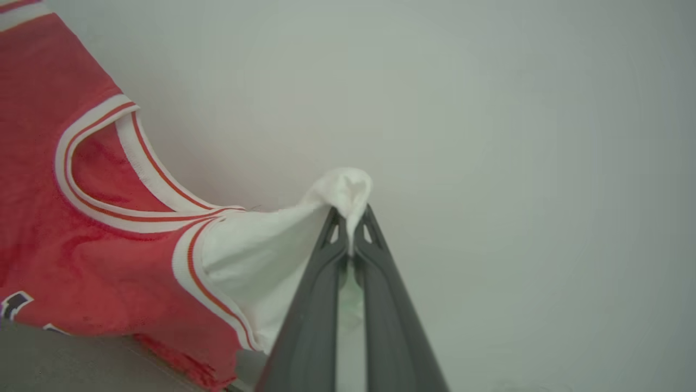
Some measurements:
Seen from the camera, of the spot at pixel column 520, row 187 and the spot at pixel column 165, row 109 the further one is the spot at pixel column 165, row 109.
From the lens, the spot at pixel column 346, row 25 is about 24.4 cm away.
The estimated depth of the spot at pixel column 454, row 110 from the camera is 25.5 cm.
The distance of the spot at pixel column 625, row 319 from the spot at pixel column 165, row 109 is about 62.5 cm.
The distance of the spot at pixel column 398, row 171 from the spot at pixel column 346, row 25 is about 15.2 cm.
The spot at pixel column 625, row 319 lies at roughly 31.2 cm from the camera.
